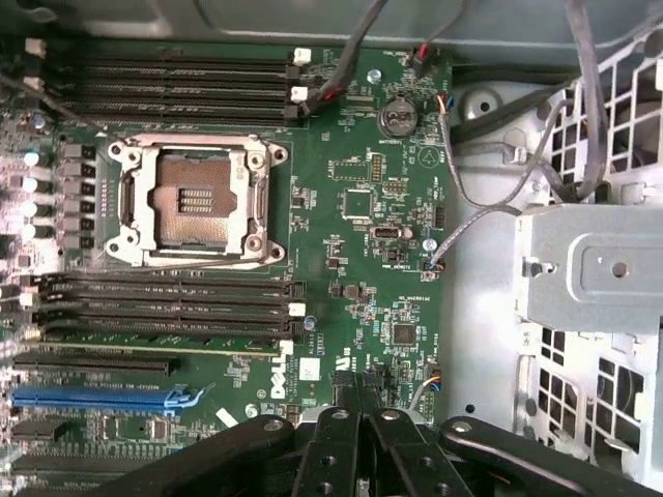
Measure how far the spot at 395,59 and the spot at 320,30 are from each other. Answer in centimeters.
4.5 cm
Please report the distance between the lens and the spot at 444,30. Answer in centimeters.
21.7 cm
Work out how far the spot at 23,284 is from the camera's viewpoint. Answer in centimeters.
21.9 cm
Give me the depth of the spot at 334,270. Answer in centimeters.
23.7 cm
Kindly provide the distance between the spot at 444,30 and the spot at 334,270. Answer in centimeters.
14.4 cm
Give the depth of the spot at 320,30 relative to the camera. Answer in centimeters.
22.2 cm
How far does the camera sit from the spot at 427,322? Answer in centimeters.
23.8 cm
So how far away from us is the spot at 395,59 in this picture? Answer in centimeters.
23.4 cm
